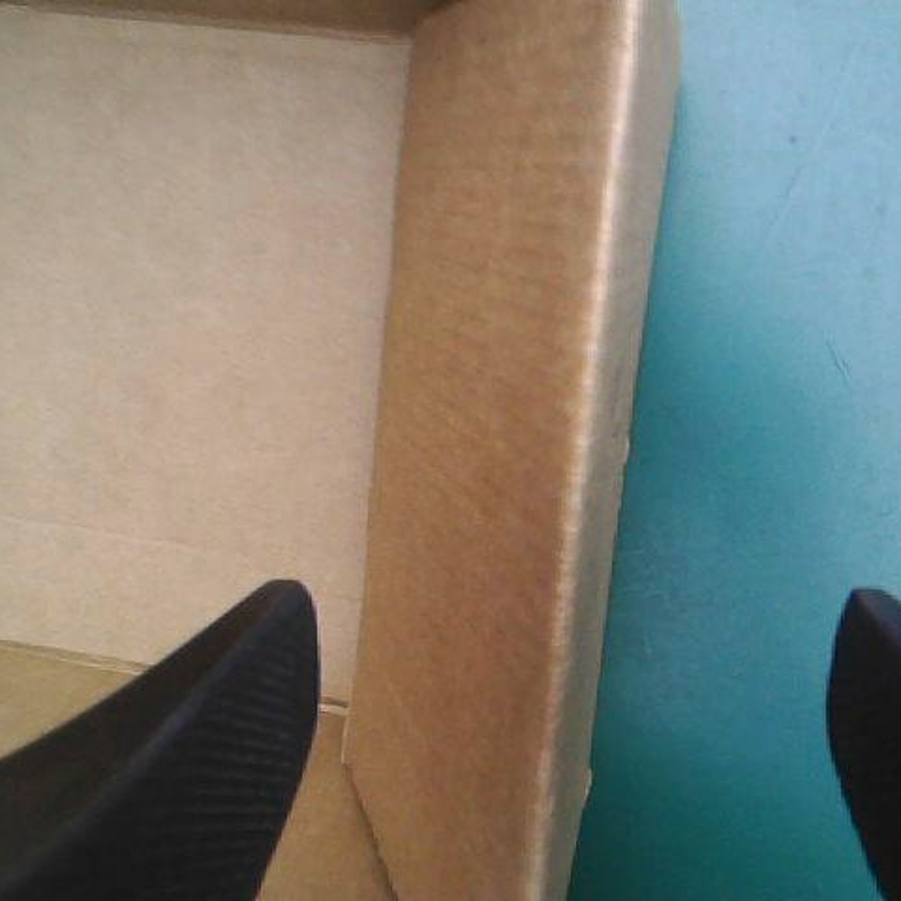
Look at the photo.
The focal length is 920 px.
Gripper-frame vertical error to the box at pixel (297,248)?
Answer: Up by 0.026 m
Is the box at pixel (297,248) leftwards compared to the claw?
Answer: Yep
